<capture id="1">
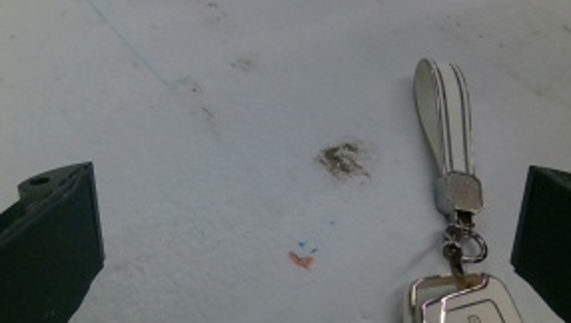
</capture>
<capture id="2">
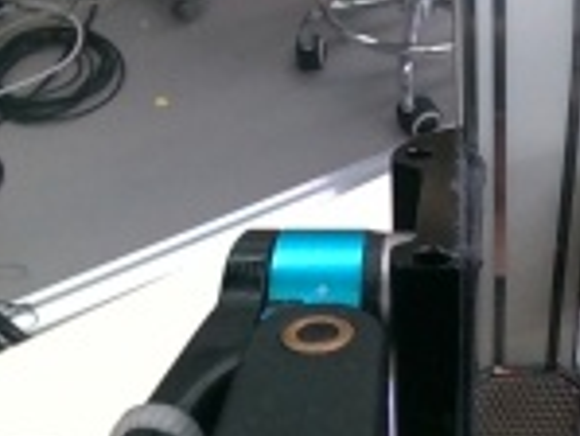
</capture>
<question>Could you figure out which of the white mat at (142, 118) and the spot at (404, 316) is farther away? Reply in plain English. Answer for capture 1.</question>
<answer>Out of the white mat at (142, 118) and the spot at (404, 316), the one further from the camera is the white mat at (142, 118).</answer>
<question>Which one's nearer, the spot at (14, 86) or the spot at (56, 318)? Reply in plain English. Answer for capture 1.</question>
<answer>When the spot at (14, 86) and the spot at (56, 318) are compared by distance to the camera, the closer is the spot at (56, 318).</answer>
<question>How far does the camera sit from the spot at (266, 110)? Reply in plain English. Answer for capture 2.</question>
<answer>The spot at (266, 110) appears at a camera distance of 53.2 inches.</answer>
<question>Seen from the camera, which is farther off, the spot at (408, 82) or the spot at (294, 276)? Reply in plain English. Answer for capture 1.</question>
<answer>Of the spot at (408, 82) and the spot at (294, 276), the more distant from the viewpoint is the spot at (408, 82).</answer>
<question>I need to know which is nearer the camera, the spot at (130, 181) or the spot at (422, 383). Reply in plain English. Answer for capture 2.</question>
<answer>Between the spot at (422, 383) and the spot at (130, 181), the nearer to the camera turns out to be the spot at (422, 383).</answer>
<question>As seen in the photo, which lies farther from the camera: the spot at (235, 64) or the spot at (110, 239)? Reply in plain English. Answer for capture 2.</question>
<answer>When the spot at (235, 64) and the spot at (110, 239) are compared by camera distance, the farther is the spot at (235, 64).</answer>
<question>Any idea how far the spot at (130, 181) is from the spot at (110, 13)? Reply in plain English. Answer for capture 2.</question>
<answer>A string stretched from the spot at (130, 181) to the spot at (110, 13) would measure 15.8 inches.</answer>
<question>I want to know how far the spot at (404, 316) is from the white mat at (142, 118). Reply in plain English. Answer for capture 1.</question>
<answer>Straight-line distance, the spot at (404, 316) to the white mat at (142, 118): 5.1 inches.</answer>
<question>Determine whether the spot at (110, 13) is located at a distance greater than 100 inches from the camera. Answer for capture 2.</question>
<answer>No</answer>
